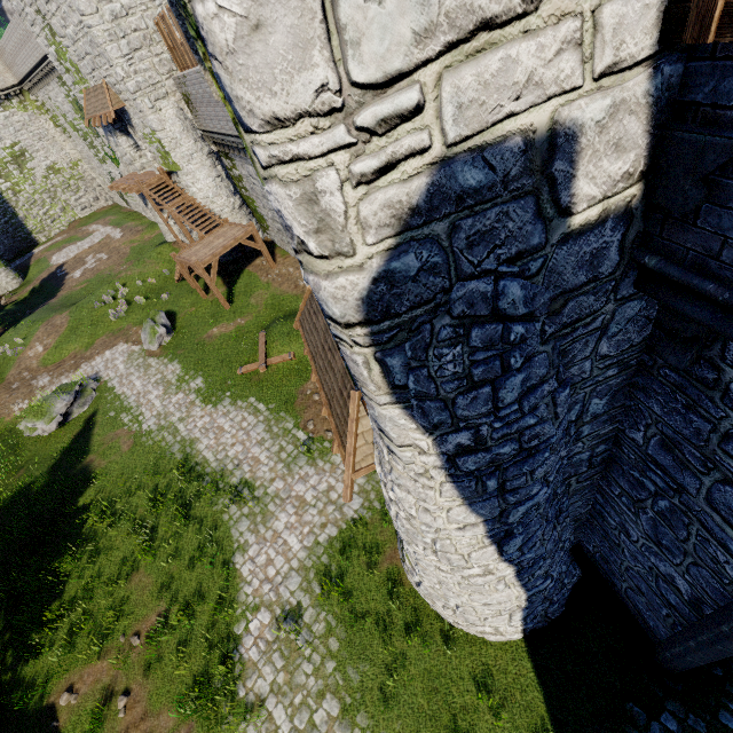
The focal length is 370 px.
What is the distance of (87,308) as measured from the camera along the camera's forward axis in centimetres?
2691

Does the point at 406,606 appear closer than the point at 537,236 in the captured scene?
No

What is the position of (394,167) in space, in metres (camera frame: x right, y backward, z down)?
(0.17, -2.19, -1.19)

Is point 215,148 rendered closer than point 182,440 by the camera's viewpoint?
No

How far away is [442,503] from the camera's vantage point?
4.78m

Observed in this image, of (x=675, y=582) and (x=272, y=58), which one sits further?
(x=675, y=582)

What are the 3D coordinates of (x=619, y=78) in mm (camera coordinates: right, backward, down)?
(1573, -2283, -1794)

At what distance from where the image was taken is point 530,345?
3463 mm

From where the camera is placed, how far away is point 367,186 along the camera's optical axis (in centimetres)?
221

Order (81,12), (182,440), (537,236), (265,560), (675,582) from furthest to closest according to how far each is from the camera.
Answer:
(81,12), (182,440), (265,560), (675,582), (537,236)

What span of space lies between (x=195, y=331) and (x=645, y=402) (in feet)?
71.5

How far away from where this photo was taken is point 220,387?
57.2 ft

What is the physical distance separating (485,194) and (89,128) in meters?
48.5

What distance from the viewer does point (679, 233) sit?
2.87 meters

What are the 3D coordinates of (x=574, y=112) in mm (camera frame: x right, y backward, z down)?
(1322, -2330, -1613)

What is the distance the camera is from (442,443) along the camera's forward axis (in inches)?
157

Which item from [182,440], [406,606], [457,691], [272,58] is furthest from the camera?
[182,440]

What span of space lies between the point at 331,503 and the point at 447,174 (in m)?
11.1

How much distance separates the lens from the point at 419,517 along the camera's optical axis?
5.20 m

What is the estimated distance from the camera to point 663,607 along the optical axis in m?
6.58

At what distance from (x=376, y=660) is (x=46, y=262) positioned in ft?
158

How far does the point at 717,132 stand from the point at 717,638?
654cm

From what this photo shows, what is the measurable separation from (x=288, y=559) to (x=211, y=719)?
372 centimetres
